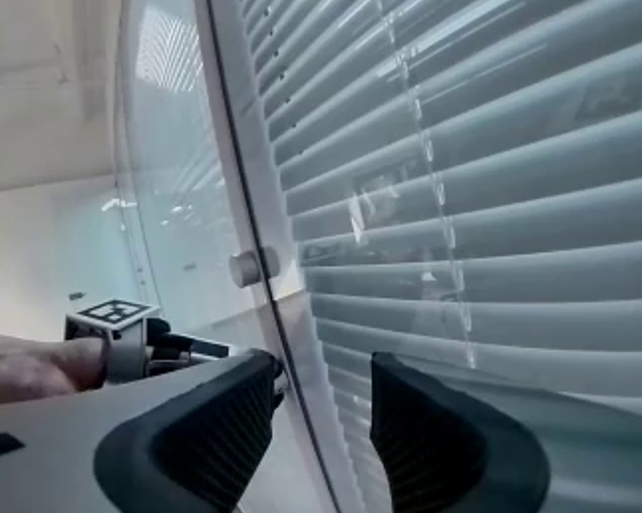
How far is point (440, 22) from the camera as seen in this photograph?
11.1cm

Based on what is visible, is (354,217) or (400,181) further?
(354,217)

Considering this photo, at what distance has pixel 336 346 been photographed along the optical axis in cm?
24.8

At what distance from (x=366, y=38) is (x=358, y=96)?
0.115ft

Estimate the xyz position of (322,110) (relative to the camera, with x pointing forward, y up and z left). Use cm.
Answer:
(19.1, 10.1, -0.1)

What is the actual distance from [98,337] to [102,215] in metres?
3.262

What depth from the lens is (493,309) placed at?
0.449 ft

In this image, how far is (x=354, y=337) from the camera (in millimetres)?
227

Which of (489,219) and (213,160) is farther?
(213,160)

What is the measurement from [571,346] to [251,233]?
0.237 m

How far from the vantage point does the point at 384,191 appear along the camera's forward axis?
0.561ft

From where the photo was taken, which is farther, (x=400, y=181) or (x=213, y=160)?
(x=213, y=160)

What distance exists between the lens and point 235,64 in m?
0.242

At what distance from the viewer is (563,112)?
88mm

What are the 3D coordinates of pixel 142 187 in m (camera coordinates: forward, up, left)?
(0.996, 0.238, 0.664)

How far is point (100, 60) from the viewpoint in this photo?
1385 millimetres

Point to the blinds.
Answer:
[627,100]

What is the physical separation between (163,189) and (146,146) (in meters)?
0.244
